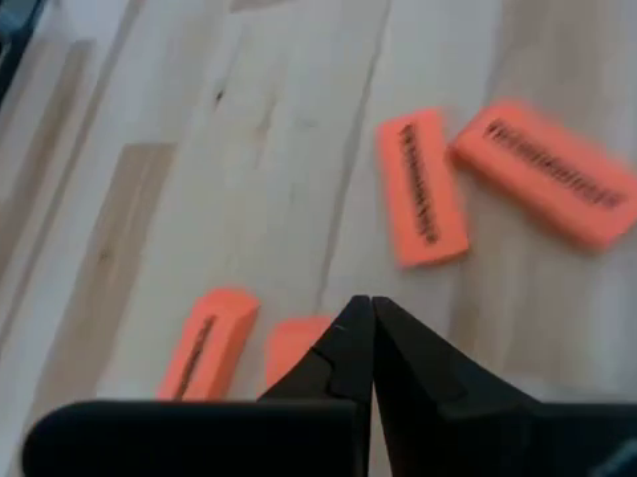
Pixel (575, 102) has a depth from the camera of 0.133 meters.
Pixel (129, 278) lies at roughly 0.195 meters from the camera.
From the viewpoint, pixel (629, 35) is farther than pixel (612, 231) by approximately 0.022 meters.
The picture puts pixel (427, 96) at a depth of 0.156 meters.
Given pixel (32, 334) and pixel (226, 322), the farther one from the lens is pixel (32, 334).
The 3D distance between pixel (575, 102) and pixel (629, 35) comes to 0.027 meters.
